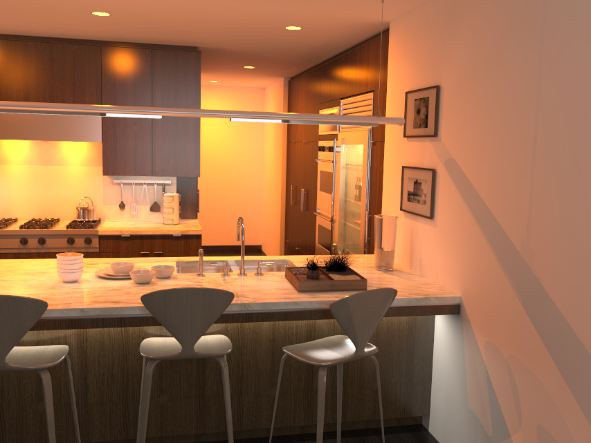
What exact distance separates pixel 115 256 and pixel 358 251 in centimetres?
215

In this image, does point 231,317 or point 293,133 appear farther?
point 293,133

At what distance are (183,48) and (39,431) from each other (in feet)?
12.2

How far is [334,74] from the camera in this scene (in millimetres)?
5913

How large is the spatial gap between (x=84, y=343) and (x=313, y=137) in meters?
4.07

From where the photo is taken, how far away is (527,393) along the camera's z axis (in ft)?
8.80

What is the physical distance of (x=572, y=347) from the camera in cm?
238

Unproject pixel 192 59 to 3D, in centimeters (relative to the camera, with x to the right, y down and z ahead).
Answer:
(-95, -151, 573)

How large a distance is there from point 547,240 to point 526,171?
337mm

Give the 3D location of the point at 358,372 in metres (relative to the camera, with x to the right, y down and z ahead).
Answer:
(0.37, 0.87, 3.56)

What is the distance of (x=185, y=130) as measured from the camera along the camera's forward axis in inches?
228

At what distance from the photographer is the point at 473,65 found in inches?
125

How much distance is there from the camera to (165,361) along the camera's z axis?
331 cm

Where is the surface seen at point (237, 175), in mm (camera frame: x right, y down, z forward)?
(-929, -738, 9787)

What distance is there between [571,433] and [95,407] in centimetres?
232

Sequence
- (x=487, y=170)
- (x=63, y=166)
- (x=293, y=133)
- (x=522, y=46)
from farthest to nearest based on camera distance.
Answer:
(x=293, y=133), (x=63, y=166), (x=487, y=170), (x=522, y=46)

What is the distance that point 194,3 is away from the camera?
156 inches

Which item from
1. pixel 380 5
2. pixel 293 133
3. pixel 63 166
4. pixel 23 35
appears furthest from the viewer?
pixel 293 133

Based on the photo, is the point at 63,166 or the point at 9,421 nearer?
the point at 9,421

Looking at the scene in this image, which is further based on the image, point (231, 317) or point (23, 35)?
point (23, 35)

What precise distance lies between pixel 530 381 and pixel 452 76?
169 cm

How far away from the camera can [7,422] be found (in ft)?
10.5

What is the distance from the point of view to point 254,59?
6.52 m
